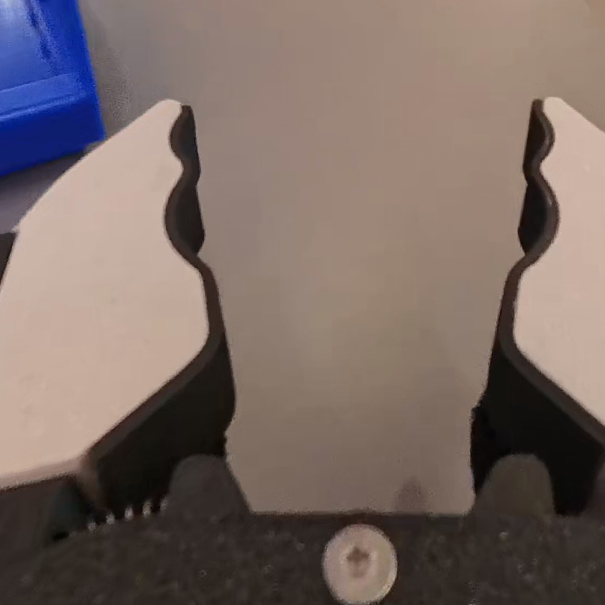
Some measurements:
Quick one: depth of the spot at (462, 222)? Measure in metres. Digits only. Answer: 0.253
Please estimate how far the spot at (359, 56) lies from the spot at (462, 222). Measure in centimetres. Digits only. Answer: 10.5
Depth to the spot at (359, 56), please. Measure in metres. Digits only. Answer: 0.288
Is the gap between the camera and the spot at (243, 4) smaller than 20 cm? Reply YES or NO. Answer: NO
